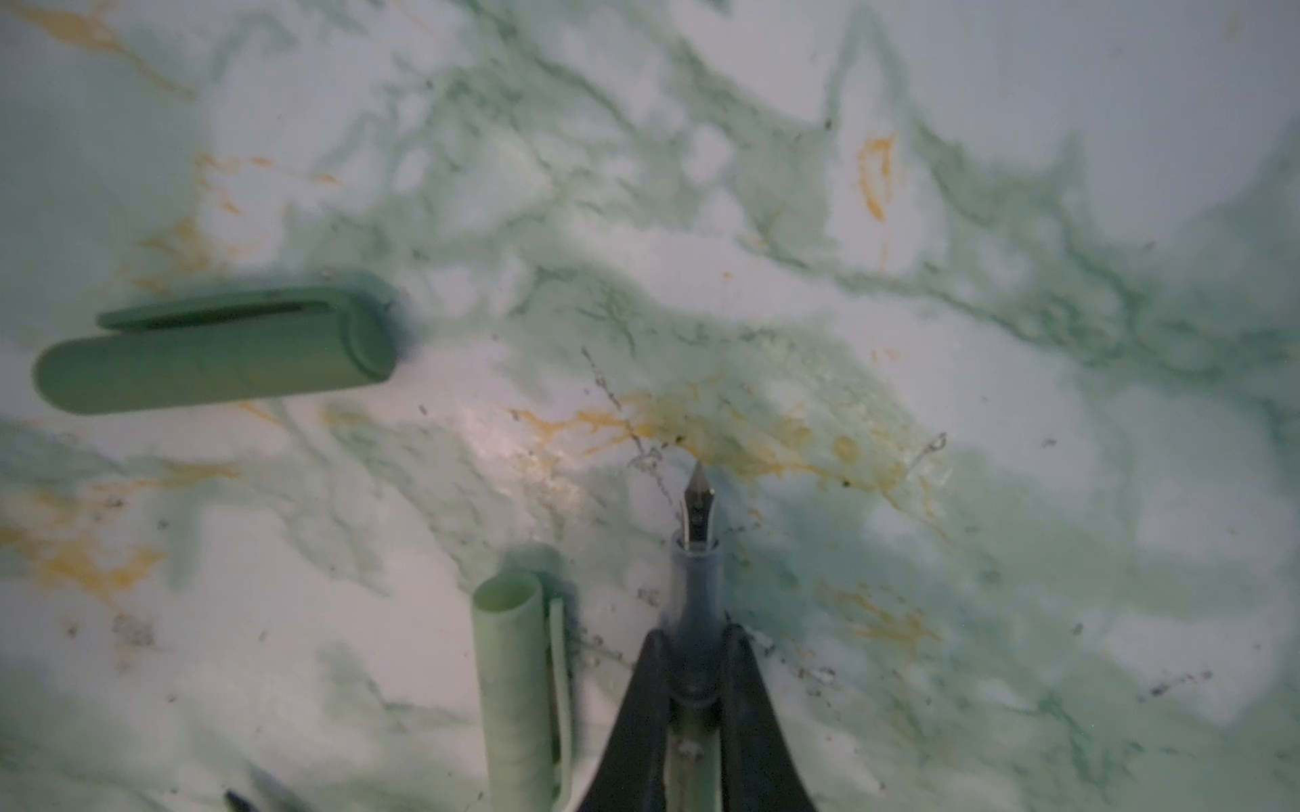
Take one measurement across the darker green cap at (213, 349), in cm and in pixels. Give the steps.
True span: about 1.8 cm
Edges: (208, 293), (219, 402)
Apparent span = sqrt((219 - 208)^2 + (402 - 293)^2) = 110 px
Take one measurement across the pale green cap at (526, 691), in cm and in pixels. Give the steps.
True span: about 1.7 cm
Edges: (480, 695), (569, 688)
Apparent span = sqrt((569 - 480)^2 + (695 - 688)^2) = 89 px
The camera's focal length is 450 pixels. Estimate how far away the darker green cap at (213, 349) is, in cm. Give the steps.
Depth = focal length * true span / apparent span = 450 * 1.8 / 110 = 7.4 cm
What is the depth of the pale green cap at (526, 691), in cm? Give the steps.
Depth = focal length * true span / apparent span = 450 * 1.7 / 89 = 8.6 cm
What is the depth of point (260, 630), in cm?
10.1
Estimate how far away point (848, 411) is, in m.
0.09
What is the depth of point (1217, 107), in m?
0.07
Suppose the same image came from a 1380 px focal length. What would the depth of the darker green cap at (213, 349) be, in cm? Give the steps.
Depth = focal length * true span / apparent span = 1380 * 1.8 / 110 = 22.6 cm
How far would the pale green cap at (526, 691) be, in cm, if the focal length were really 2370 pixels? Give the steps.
Depth = focal length * true span / apparent span = 2370 * 1.7 / 89 = 45.3 cm
